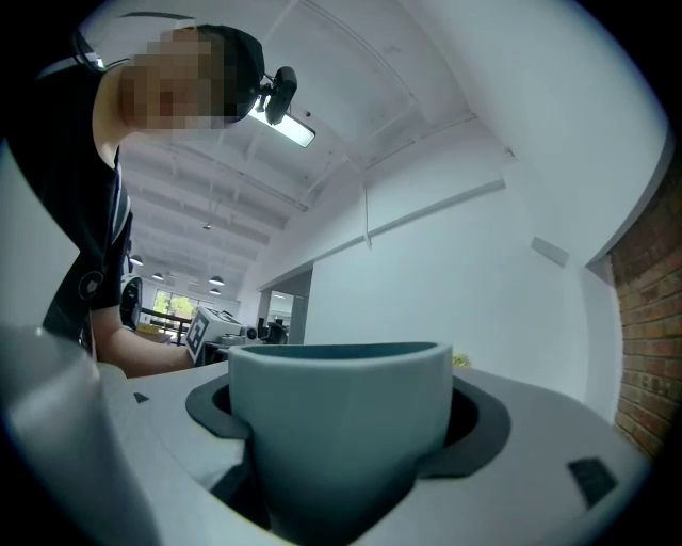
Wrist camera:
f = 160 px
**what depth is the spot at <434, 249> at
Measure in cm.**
103.3 centimeters from the camera.

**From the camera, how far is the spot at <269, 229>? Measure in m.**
I'd say 3.330 meters.

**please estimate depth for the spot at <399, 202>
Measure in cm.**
Looks like 128.8 centimeters.

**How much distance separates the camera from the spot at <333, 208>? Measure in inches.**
About 80.0 inches.

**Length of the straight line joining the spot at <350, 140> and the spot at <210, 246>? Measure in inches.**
It's about 157.2 inches.

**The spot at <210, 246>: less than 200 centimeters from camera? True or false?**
False.

